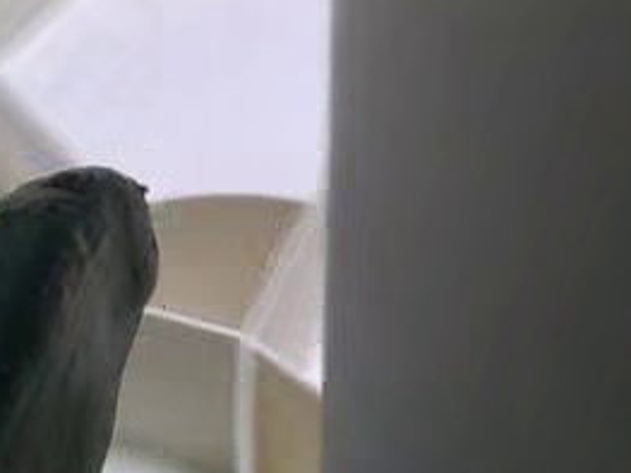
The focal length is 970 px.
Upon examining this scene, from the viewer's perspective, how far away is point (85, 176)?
95 millimetres

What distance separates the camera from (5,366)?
0.07m

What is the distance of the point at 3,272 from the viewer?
74mm

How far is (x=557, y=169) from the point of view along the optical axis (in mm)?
55
